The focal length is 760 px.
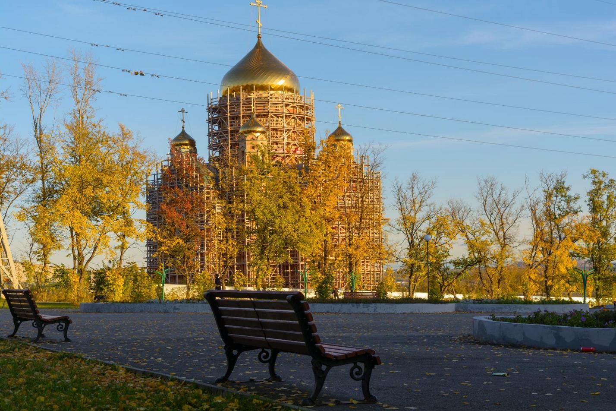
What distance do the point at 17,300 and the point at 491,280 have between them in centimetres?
3752

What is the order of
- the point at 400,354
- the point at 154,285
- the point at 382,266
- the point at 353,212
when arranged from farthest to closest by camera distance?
the point at 382,266 > the point at 353,212 > the point at 154,285 > the point at 400,354

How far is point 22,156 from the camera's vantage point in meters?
47.2

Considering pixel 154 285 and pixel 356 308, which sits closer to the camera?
pixel 356 308

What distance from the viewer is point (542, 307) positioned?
3098 cm

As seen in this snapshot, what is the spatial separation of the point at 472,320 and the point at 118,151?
26750 millimetres

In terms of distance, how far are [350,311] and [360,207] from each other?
20.5 metres

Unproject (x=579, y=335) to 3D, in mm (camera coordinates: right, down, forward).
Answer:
(4534, 2172, 12688)

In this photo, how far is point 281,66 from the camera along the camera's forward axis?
234 ft

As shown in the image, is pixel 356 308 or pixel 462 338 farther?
pixel 356 308

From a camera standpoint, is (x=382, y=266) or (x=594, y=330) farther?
(x=382, y=266)

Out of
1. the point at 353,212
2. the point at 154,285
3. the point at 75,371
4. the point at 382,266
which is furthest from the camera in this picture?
the point at 382,266

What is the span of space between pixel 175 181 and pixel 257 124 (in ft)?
33.3

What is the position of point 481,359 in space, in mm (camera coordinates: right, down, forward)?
(2539, 2255, 11109)

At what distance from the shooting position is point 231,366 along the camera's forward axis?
8.70 m

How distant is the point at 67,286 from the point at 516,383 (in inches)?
1485

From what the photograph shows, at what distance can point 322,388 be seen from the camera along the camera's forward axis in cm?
814

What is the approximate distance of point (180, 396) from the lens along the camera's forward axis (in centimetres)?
766

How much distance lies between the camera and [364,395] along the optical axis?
7.46 meters

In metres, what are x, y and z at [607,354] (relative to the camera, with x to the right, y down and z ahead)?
(4.72, 2.35, 11.98)

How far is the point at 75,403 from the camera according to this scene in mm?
7438

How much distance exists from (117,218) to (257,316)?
121ft

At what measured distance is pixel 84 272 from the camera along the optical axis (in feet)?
143
